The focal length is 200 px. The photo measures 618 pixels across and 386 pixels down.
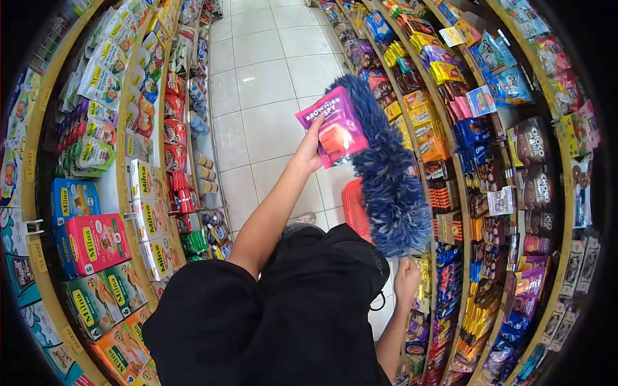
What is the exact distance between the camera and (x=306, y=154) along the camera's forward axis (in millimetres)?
405

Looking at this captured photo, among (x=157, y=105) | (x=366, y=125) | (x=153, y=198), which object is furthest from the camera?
(x=157, y=105)

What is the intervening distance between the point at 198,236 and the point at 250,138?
72.6 centimetres

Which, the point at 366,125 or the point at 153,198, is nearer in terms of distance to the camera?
the point at 366,125

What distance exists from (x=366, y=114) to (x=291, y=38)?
4.785ft

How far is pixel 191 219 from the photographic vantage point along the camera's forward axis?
2.635 ft

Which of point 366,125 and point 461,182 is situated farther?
point 461,182

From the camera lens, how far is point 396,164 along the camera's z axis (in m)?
0.356

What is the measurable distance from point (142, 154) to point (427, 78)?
1130mm

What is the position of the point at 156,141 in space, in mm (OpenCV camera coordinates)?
(-539, -192, 571)

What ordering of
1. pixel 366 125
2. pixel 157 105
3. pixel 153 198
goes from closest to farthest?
pixel 366 125 < pixel 153 198 < pixel 157 105

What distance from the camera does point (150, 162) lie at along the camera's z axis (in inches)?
21.39

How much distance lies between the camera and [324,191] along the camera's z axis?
1.260 metres

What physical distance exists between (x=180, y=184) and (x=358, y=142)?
2.260 ft

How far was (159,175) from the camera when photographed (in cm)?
55.3

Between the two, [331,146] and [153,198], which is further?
[153,198]

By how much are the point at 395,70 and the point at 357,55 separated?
357mm

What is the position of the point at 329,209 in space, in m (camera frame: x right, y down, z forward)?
(0.175, 0.104, 1.265)

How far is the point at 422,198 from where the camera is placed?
355 millimetres

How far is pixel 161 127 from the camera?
1.915 ft

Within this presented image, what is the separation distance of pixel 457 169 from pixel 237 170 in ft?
3.904

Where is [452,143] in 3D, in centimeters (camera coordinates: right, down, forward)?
(59.5, -19.7, 60.6)

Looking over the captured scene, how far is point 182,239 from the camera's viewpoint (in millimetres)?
720
